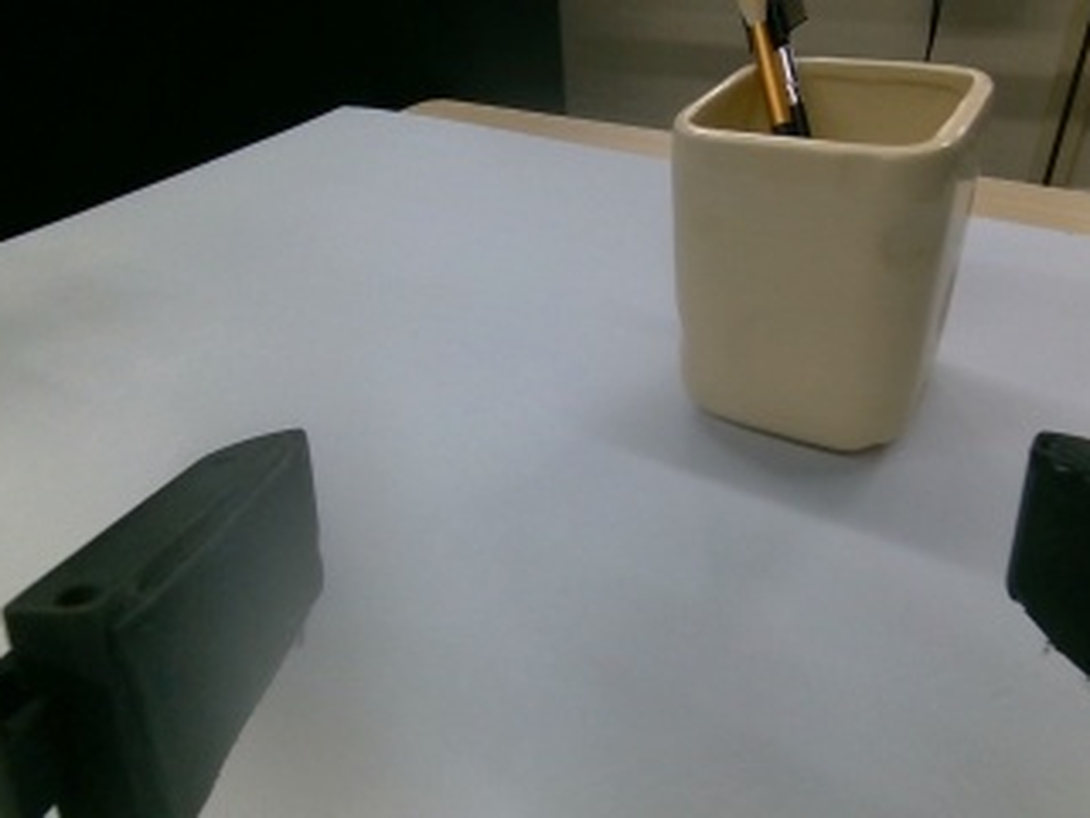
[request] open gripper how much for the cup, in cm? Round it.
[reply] 8 cm
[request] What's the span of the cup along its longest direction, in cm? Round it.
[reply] 13 cm
